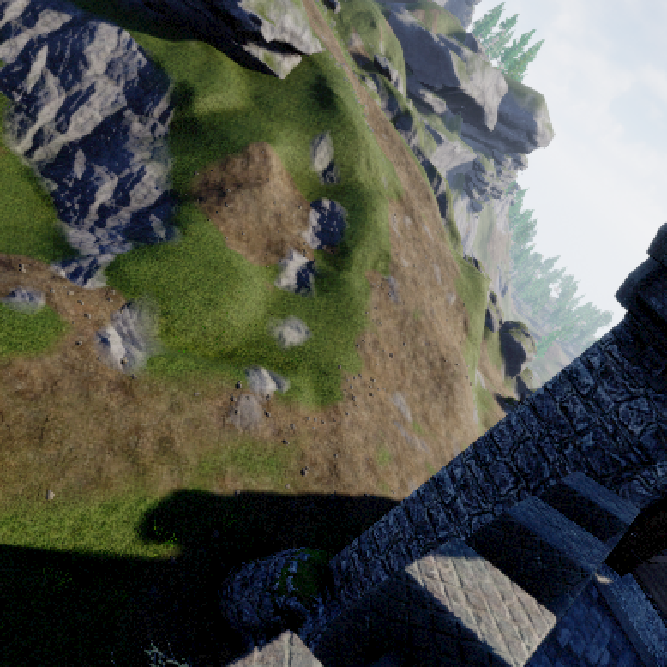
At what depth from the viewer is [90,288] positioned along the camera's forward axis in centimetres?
2592

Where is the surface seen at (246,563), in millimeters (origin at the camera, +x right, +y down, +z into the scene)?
(-2781, 7358, 19440)

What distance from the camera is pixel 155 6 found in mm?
39653

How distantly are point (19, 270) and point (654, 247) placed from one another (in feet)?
80.6

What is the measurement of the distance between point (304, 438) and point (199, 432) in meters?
5.10

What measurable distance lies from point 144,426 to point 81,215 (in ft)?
52.0

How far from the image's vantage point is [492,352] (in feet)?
219

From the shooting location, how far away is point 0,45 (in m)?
33.9

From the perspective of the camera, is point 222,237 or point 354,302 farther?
point 354,302

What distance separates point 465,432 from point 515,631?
3287cm

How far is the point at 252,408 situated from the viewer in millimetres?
25426

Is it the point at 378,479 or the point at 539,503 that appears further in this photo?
the point at 378,479

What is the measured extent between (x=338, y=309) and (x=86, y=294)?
14.9 meters

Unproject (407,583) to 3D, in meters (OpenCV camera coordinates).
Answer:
(0.76, 2.46, 5.84)

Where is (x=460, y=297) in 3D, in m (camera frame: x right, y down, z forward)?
(11.07, -3.31, 46.84)

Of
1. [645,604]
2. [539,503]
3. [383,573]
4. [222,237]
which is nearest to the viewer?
[539,503]

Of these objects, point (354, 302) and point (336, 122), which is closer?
point (354, 302)

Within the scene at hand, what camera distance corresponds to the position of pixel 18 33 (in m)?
34.5

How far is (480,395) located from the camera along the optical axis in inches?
1954

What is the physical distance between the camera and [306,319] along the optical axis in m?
33.2

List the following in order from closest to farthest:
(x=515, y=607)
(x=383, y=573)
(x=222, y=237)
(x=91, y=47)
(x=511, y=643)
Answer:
(x=511, y=643) < (x=515, y=607) < (x=383, y=573) < (x=222, y=237) < (x=91, y=47)

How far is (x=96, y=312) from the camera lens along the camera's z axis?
24.9 meters

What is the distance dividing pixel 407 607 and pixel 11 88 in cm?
3913
